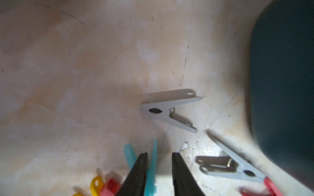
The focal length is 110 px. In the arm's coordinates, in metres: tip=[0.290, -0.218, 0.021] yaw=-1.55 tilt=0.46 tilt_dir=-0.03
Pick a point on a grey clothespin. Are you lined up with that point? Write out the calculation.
Grey clothespin: at (168, 110)
Where the gripper would land: (158, 151)
Error right in the picture: about 0.009 m
Error up in the picture: about 0.039 m
Picture right, in the arm's axes = (cos(yaw), sin(yaw)) = (cos(-1.55), sin(-1.55)) = (0.021, -1.000)
Picture up, in the arm's axes = (-sin(yaw), cos(yaw)) = (1.000, 0.021)
Move = error right * picture right + error up * picture up = 0.009 * (0.021, -1.000) + 0.039 * (1.000, 0.021) = (0.039, -0.008) m
New position = tip + move = (0.290, -0.218) + (0.039, -0.008) = (0.329, -0.226) m
Distance to move = sqrt(0.039^2 + (-0.008)^2) = 0.040 m
Lined up (within 0.02 m)? 0.040 >= 0.02, so no
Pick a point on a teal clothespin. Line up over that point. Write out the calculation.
Teal clothespin: at (151, 169)
Where the gripper would land: (158, 151)
Error right in the picture: about -0.006 m
Error up in the picture: about -0.014 m
Picture right, in the arm's axes = (cos(yaw), sin(yaw)) = (cos(-1.55), sin(-1.55)) = (0.021, -1.000)
Picture up, in the arm's axes = (-sin(yaw), cos(yaw)) = (1.000, 0.021)
Move = error right * picture right + error up * picture up = -0.006 * (0.021, -1.000) + (-0.014) * (1.000, 0.021) = (-0.014, 0.006) m
New position = tip + move = (0.290, -0.218) + (-0.014, 0.006) = (0.276, -0.212) m
Distance to move = sqrt((-0.014)^2 + 0.006^2) = 0.015 m
Lined up to begin with (within 0.02 m)? 0.015 < 0.02, so yes
